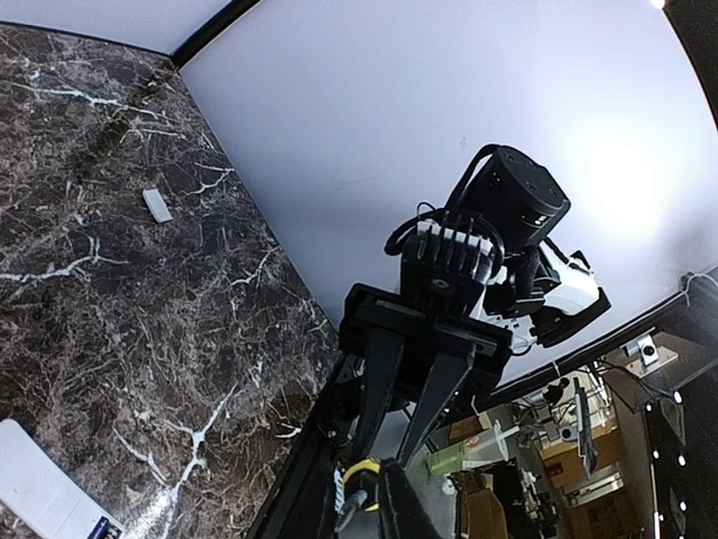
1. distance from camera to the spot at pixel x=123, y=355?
32.8 centimeters.
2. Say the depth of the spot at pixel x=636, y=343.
67.0 centimeters.
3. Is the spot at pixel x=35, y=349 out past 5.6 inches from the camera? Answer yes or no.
Yes.
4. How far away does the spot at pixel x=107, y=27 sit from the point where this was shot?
48.4 centimeters.
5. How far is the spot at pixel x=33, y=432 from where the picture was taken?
21.0 centimeters.
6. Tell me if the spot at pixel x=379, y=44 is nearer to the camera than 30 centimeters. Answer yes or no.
No.
